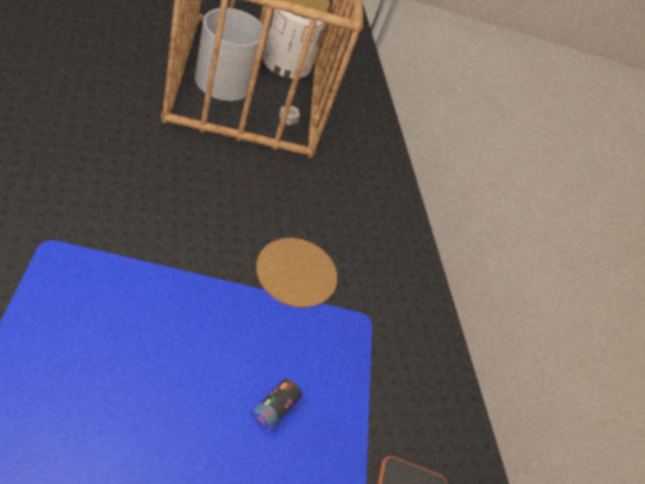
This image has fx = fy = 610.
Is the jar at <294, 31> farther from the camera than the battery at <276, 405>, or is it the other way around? The jar.
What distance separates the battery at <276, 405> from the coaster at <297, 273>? 181 millimeters.
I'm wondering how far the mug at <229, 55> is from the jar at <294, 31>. 120 millimeters.
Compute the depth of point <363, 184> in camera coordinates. 867 millimeters.
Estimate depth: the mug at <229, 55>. 834 millimeters.
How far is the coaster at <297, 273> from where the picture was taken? 732 millimeters.
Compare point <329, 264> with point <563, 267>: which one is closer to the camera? Point <329, 264>.
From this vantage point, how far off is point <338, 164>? 878 millimeters.
